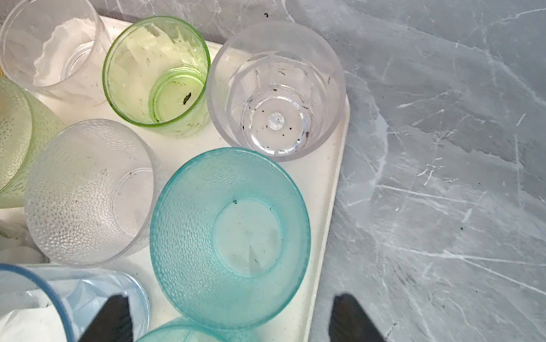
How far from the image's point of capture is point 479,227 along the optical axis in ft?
1.05

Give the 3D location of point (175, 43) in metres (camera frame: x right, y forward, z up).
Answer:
(-0.073, 0.285, 0.088)

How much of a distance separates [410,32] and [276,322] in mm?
238

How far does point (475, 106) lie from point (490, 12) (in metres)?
0.08

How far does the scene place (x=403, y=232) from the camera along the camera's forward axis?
12.66 inches

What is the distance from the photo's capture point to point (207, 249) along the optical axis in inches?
8.17

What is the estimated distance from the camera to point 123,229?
0.22m

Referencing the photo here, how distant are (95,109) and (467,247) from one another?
1.007ft

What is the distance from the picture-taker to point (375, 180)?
0.33m

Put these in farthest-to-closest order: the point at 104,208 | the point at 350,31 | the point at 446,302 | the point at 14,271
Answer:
the point at 350,31 → the point at 446,302 → the point at 104,208 → the point at 14,271

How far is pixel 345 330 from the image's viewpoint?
9.2 cm

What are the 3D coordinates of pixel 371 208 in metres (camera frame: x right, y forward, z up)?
(0.072, 0.324, -0.023)

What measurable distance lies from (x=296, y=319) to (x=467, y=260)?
0.13m

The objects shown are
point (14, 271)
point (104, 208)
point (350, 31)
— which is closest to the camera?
point (14, 271)

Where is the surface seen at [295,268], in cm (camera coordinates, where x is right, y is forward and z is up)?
(0.9, 20.3, -4.0)

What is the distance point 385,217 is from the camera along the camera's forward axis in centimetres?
32.3

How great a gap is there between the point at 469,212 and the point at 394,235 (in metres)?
0.06

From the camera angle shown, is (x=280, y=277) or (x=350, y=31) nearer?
(x=280, y=277)

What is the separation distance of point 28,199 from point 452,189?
28.8cm

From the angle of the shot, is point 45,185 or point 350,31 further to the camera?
point 350,31

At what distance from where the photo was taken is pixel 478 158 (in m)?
0.33

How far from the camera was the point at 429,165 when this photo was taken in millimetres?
328

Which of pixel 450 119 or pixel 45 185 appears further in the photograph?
pixel 450 119
